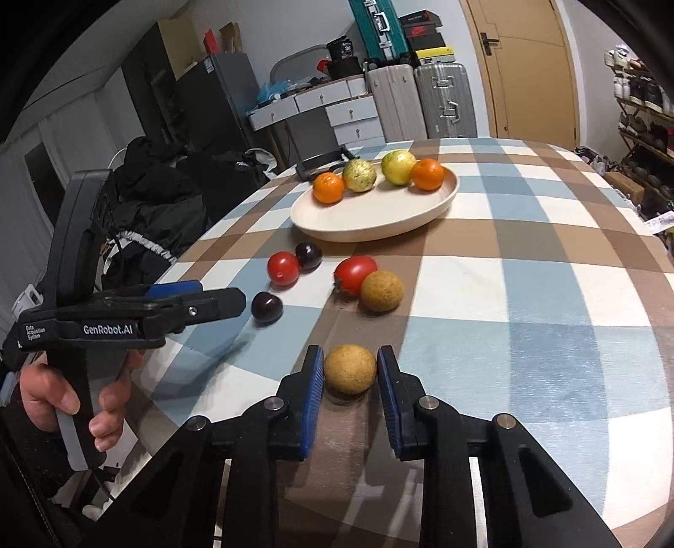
Q: Is the tan round fruit located at column 349, row 369 at less than 3 inches from the camera?
A) No
B) Yes
A: A
Q: Distance of point column 350, row 488 from the lens?
A) 5.9 inches
B) 3.9 inches
C) 2.5 inches
A: B
Q: How far from the camera would you say the bench located at column 526, row 295 is?
A) 3.0 inches
B) 5.9 inches
A: B
